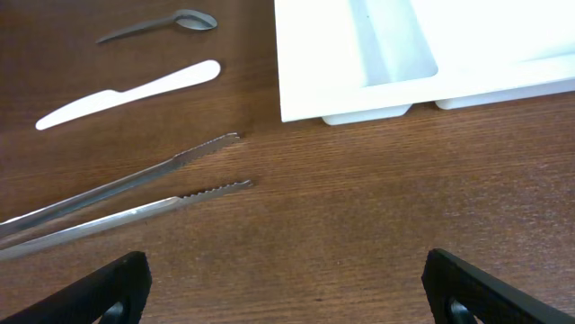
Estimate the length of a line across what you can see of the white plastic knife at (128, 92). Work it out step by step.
True size ≈ 17.4 cm
Endpoints: (39, 119), (220, 66)
Size in the image = sqrt((220 - 39)^2 + (119 - 66)^2) = 189 px
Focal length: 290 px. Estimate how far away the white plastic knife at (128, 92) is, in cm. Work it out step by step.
Depth = focal length * true size / size in the image = 290 * 17.4 / 189 = 26.7 cm
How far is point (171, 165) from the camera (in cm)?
21.8
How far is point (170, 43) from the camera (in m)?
0.286
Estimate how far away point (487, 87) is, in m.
0.160
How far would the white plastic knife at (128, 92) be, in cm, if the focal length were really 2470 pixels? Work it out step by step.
Depth = focal length * true size / size in the image = 2470 * 17.4 / 189 = 227.4 cm
